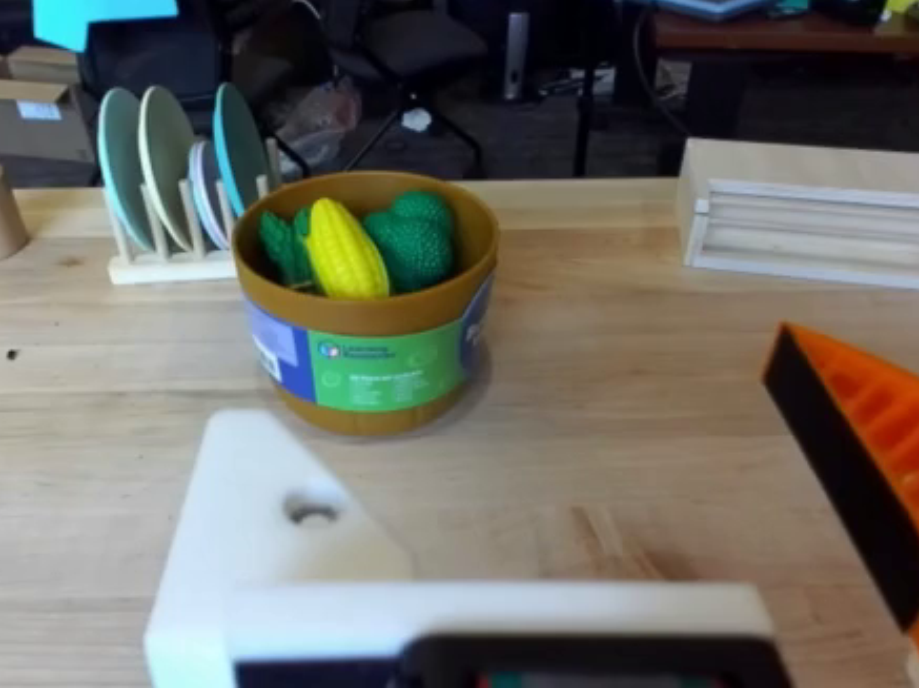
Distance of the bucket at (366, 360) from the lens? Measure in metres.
The bucket at (366, 360) sits about 0.369m away.
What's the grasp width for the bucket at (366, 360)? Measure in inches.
Maybe 4.7in.
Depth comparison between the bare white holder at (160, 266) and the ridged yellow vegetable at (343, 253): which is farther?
The bare white holder is the more distant one.
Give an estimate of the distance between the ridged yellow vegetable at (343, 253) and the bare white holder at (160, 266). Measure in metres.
Best guess: 0.213m.
